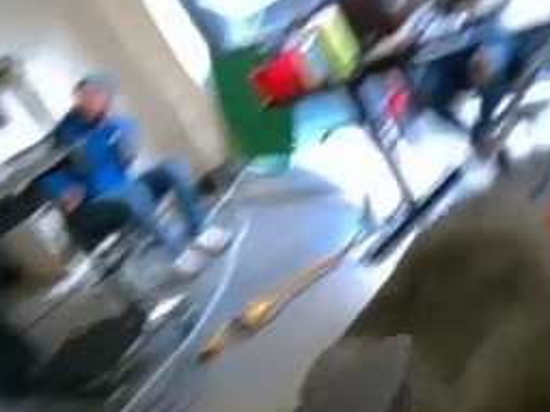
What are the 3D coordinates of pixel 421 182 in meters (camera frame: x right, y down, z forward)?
(0.750, -0.123, 3.510)

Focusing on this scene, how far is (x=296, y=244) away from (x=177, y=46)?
1.930 metres

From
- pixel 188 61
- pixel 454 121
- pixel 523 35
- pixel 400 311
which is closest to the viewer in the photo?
pixel 400 311

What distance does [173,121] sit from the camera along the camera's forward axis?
526.3cm

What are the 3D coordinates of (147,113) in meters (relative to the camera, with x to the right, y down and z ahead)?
(-0.831, -0.633, 5.194)

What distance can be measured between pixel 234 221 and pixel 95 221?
1.290 metres

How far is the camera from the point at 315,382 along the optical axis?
38.9 cm

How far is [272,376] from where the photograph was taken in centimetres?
284.2

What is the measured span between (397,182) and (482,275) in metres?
2.988

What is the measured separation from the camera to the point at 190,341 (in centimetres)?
364.0

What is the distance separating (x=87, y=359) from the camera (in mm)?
3525

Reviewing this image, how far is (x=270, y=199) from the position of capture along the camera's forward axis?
16.863 ft

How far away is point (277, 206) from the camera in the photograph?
4.872 m

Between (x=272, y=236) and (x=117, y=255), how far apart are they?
874 mm

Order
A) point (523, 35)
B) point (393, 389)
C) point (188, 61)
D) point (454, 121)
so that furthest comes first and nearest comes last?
point (188, 61) > point (454, 121) > point (523, 35) > point (393, 389)

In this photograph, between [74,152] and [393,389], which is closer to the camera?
[393,389]

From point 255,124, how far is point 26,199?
2093 mm

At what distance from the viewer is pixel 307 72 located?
2804 millimetres

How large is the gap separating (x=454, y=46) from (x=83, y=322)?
272.2 centimetres

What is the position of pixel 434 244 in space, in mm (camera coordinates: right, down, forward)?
(95, 23, 406)

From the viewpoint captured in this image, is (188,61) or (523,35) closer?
(523,35)

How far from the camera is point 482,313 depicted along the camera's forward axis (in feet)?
1.252
